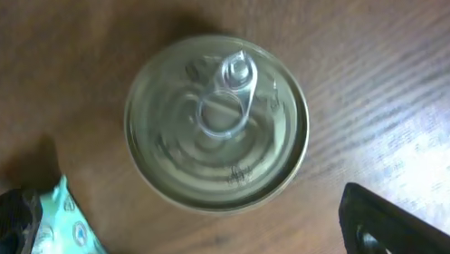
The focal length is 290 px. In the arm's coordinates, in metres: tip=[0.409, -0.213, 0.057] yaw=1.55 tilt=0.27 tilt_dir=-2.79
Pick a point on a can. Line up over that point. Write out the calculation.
Can: at (217, 119)
Going straight down, the gripper lands at: (199, 156)
Gap right in the image ≈ 0.007 m
Gap up in the image ≈ 0.017 m
Image right, in the arm's axes = (cos(yaw), sin(yaw)) = (cos(1.55), sin(1.55)) = (0.021, 1.000)
Image up, in the arm's axes = (-sin(yaw), cos(yaw)) = (-1.000, 0.021)
Move = gap right · image right + gap up · image up = 0.007 · (0.021, 1.000) + 0.017 · (-1.000, 0.021) = (-0.017, 0.007) m
Goal = tip + move = (0.409, -0.213) + (-0.017, 0.007) = (0.392, -0.206) m
Distance to move = √((-0.017)² + 0.007²) = 0.018 m
Lined up before moving (within 0.02 m)? 0.018 < 0.02, so yes
